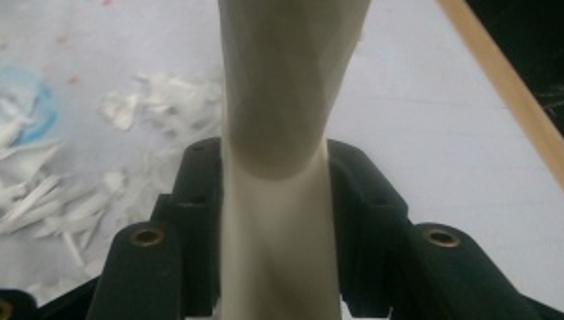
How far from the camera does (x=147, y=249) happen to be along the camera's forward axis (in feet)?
0.22

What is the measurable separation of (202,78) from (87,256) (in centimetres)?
12.5

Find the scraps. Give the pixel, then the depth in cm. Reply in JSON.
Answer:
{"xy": [29, 181], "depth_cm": 16.0}

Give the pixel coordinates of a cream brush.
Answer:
(282, 78)

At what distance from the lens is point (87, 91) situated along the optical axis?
0.20m

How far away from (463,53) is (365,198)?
377 mm

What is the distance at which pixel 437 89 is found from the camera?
0.35 metres

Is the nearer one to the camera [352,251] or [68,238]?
[352,251]

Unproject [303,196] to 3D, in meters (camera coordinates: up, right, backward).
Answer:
(-0.008, 0.005, -0.094)

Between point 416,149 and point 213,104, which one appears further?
point 416,149

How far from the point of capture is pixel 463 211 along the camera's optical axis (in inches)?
10.92

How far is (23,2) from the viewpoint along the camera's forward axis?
0.21 metres

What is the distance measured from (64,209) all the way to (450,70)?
33.5 cm

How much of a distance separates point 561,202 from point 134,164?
0.32 metres

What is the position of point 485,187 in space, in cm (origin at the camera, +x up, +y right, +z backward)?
(-1.9, 14.2, -30.3)

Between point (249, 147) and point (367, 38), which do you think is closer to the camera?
point (249, 147)

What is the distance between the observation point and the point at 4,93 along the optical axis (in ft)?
0.59

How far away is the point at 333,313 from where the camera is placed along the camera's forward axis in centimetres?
8.0

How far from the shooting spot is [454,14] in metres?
0.47
